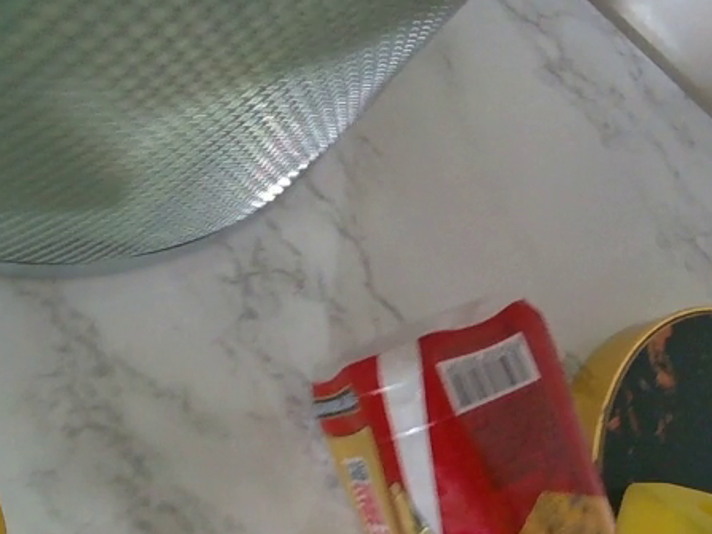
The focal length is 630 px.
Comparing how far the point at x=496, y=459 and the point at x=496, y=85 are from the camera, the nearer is the point at x=496, y=459.
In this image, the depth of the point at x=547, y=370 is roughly 15.0 cm.
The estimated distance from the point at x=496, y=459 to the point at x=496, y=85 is 17.3 cm.
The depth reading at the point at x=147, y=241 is 15.8 cm.
